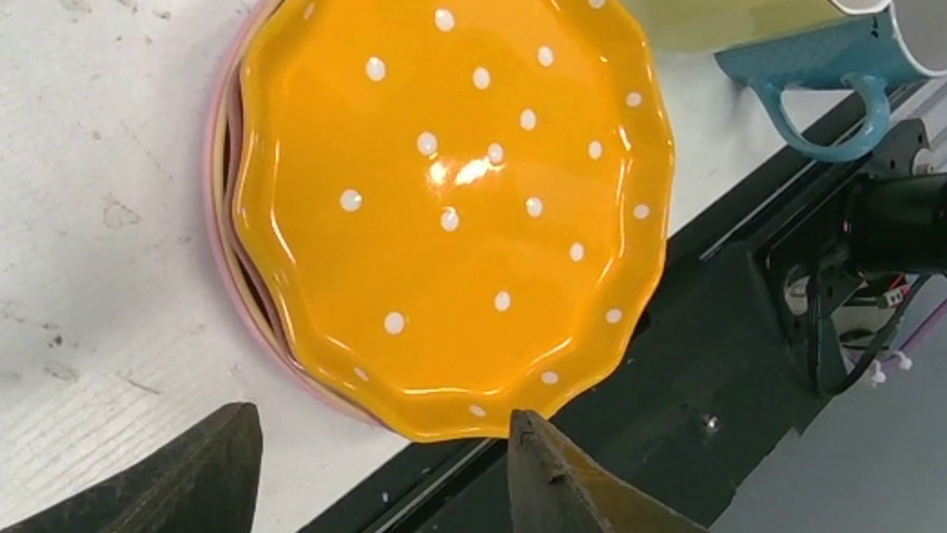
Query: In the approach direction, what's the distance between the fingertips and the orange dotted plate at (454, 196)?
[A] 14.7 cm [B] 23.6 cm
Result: A
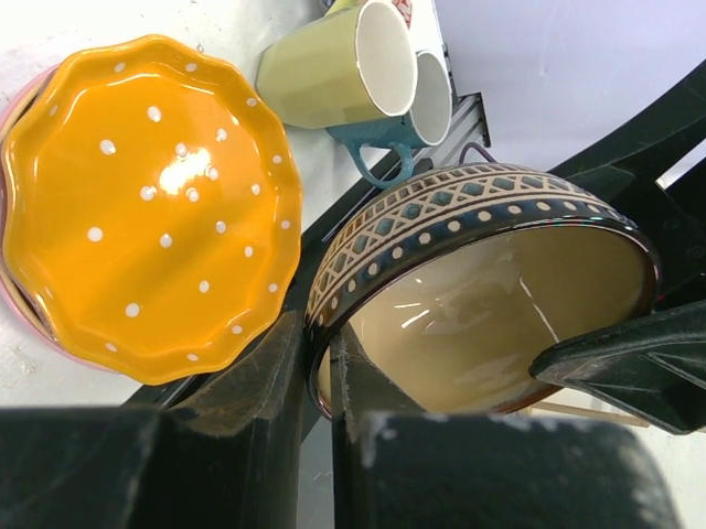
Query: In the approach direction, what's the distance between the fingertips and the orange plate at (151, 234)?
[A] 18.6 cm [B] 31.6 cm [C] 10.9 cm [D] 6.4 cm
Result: C
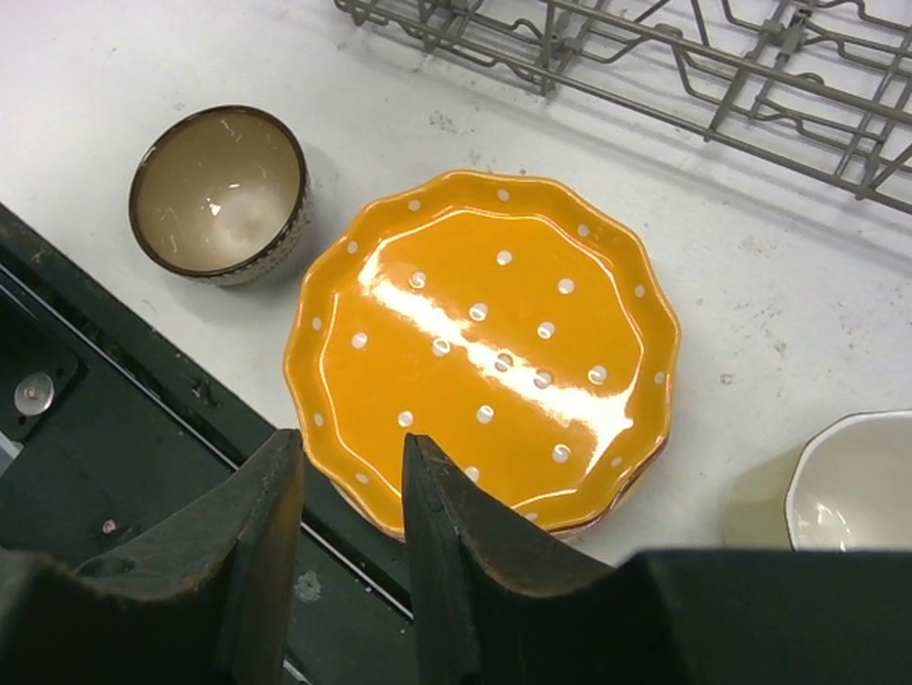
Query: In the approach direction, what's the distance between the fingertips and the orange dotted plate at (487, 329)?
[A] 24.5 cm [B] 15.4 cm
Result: B
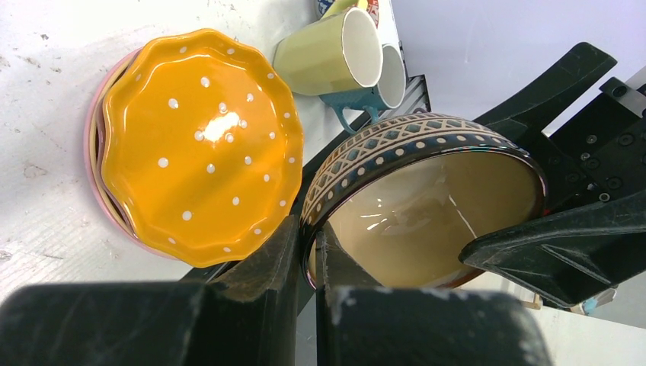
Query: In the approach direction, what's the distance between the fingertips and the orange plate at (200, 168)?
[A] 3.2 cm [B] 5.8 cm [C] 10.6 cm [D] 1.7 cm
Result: C
